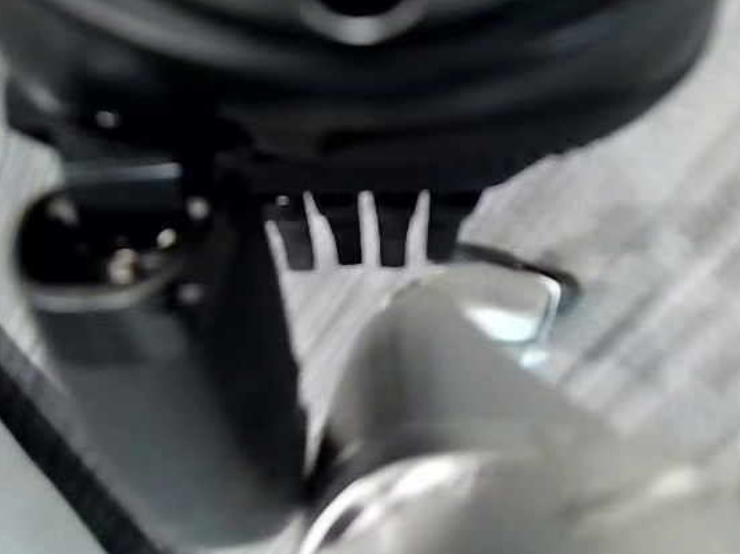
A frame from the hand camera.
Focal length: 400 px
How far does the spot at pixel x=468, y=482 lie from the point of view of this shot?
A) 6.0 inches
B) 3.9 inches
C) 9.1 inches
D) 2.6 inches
B
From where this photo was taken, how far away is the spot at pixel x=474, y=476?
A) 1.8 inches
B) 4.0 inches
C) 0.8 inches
B
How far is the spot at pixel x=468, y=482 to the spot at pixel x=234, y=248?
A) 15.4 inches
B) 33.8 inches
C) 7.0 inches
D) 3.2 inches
D
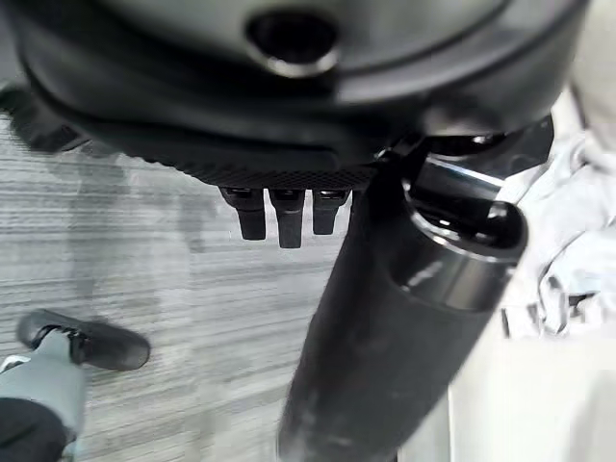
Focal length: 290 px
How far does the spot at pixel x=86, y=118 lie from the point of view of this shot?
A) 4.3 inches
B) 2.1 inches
B
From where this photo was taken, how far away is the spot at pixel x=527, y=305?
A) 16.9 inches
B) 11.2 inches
A
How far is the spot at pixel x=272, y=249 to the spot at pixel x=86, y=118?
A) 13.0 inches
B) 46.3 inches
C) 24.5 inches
C
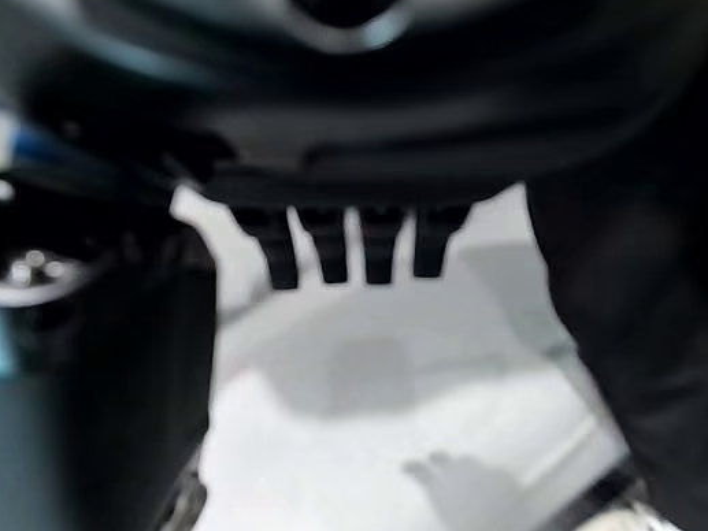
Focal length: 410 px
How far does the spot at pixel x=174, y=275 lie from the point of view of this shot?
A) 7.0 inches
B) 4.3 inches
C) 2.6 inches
C
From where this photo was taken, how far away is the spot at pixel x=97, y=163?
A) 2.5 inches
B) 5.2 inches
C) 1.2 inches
A
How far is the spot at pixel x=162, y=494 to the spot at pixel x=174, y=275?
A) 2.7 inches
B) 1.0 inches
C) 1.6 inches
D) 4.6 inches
C
